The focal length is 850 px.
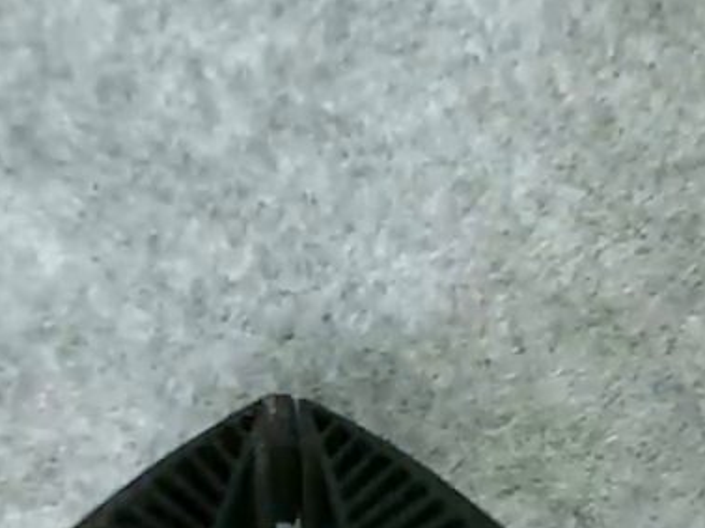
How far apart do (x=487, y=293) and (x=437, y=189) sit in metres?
0.02

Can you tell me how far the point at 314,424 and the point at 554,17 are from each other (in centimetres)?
6.2

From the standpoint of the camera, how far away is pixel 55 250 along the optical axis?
106mm

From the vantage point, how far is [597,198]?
120 mm

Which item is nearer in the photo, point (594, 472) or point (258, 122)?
point (258, 122)

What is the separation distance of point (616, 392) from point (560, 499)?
19 mm

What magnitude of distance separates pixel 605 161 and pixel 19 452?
8.9 cm

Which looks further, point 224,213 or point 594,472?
point 594,472

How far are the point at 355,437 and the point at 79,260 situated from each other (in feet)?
0.14

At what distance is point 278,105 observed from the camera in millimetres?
107

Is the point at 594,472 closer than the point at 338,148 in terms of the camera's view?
No

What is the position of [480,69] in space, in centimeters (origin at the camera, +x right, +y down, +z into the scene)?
(1.7, -2.5, 11.2)

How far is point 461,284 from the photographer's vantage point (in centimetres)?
11.9

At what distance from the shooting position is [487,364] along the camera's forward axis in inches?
4.83

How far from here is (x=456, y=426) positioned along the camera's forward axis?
0.12m

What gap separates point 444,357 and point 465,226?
19 mm

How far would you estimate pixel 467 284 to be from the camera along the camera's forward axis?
0.390 feet

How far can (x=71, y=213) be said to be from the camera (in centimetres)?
10.5

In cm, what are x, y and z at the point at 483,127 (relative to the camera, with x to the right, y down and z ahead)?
(1.7, -1.8, 11.4)

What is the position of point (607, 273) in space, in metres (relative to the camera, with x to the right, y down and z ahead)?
(0.036, 0.001, 0.123)

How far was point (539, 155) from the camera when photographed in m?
0.12
